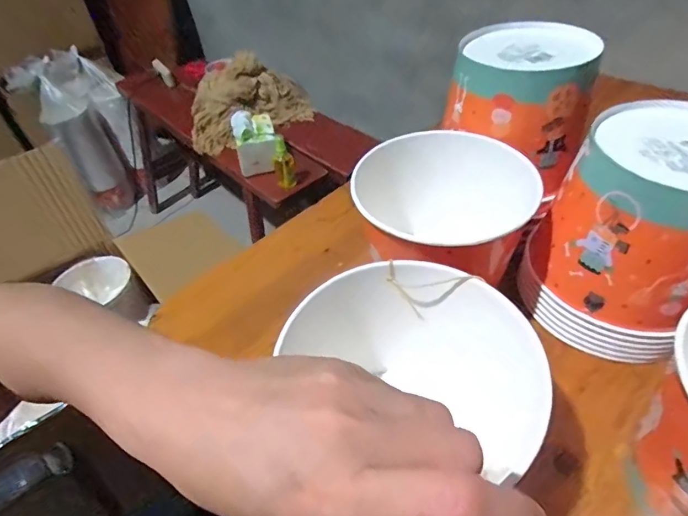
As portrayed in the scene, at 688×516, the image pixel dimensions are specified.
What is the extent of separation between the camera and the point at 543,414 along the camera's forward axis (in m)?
0.227

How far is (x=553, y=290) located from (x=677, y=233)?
109 mm

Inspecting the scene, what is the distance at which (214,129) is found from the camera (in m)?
1.064

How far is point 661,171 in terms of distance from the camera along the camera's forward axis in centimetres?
30.7

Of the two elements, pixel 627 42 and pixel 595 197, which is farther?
pixel 627 42

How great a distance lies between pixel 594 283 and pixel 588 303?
21 mm

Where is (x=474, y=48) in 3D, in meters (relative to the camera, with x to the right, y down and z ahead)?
(0.133, -0.215, 0.436)

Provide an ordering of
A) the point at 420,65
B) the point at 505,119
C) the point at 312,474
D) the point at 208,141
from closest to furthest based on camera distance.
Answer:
the point at 312,474, the point at 505,119, the point at 208,141, the point at 420,65

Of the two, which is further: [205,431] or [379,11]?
[379,11]

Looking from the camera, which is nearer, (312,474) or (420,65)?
(312,474)

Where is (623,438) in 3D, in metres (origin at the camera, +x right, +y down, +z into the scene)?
(0.224, 0.145, 0.343)

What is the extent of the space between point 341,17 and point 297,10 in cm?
12.0

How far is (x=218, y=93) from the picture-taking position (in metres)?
1.048

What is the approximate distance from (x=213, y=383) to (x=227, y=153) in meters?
0.996

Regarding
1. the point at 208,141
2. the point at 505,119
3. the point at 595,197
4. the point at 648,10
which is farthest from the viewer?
the point at 208,141

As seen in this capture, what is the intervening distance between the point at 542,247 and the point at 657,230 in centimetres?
10.5

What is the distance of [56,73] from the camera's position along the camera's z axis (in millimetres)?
1498

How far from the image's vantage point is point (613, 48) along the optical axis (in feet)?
2.459

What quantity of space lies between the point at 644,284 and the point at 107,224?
1756 mm

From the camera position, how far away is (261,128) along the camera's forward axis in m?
0.971

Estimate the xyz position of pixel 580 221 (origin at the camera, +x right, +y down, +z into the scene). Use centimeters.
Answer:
(19.2, -3.0, 34.7)

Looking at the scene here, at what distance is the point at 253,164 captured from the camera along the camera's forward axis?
97.5cm

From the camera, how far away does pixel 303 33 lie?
1135 millimetres
